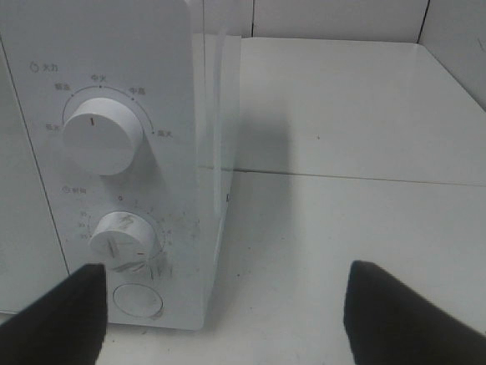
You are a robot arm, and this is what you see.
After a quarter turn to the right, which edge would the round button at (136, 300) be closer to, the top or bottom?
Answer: Top.
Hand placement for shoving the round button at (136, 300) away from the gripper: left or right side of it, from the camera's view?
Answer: Right.
